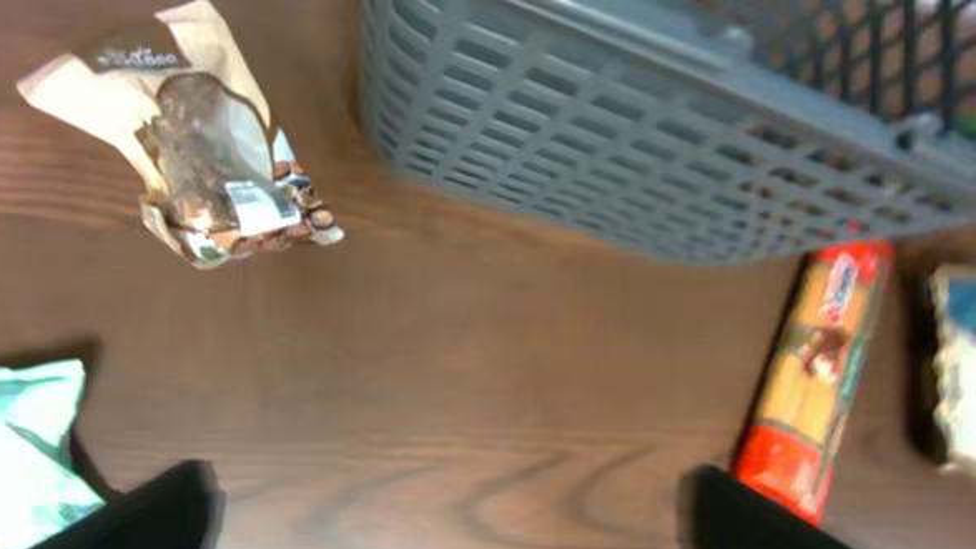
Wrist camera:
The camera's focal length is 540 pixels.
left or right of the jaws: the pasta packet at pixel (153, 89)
Left.
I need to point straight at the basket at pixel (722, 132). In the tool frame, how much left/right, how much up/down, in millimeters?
131 mm right / 31 mm up.
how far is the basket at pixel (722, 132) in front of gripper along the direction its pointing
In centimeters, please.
Approximately 19.5 cm.
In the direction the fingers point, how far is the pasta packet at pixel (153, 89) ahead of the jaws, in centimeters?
Approximately 33.0 cm.
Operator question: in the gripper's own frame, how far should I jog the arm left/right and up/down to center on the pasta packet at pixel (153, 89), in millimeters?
206 mm left / 40 mm up.
